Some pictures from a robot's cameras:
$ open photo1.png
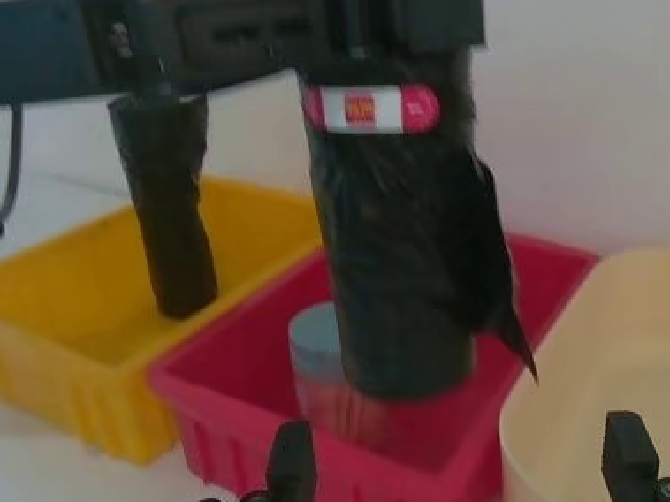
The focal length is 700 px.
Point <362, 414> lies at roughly 37.0 cm from the camera.
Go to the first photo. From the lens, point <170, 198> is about 49.9 cm away.
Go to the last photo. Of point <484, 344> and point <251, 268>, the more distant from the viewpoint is point <251, 268>.
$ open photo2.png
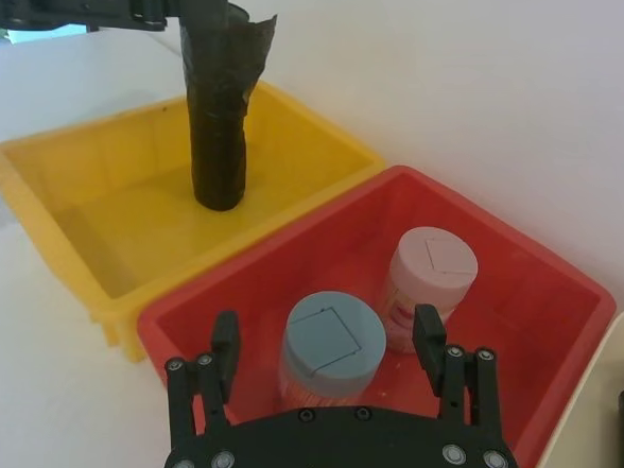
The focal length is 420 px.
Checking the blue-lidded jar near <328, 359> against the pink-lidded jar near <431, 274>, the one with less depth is the blue-lidded jar.
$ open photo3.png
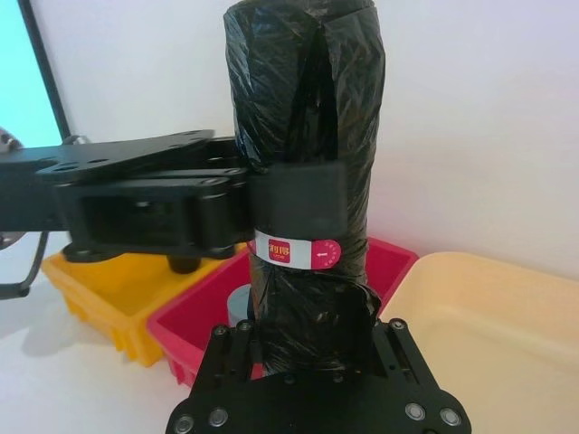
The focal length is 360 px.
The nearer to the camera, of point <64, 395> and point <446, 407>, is point <446, 407>.
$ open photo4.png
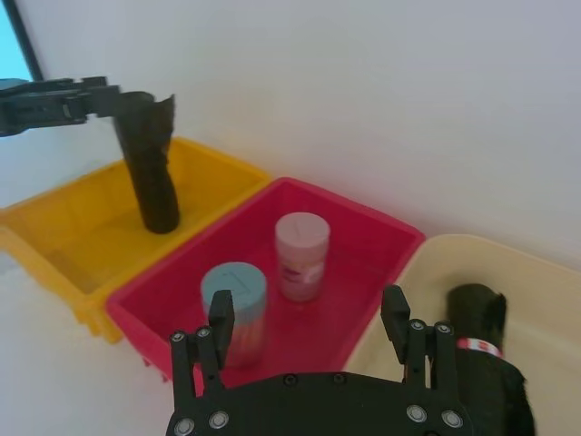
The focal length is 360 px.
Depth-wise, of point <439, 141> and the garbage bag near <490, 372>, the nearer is the garbage bag near <490, 372>.
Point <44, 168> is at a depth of 55.6 cm.
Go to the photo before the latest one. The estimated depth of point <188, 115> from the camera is 59.9 cm.
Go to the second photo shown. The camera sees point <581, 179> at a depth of 30.6 cm.
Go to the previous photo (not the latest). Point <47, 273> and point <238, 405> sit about 38.2 cm from each other.
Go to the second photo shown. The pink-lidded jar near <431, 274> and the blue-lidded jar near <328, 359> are 8.7 cm apart.
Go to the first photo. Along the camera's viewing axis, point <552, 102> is 48.1 cm out.
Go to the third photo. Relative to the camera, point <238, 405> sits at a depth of 10.3 cm.
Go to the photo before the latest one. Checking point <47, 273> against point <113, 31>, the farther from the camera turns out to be point <113, 31>.
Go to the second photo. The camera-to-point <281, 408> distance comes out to 25.9 cm.
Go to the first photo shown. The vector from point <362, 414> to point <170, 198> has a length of 21.8 cm.
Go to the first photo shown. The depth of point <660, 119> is 44.4 cm.
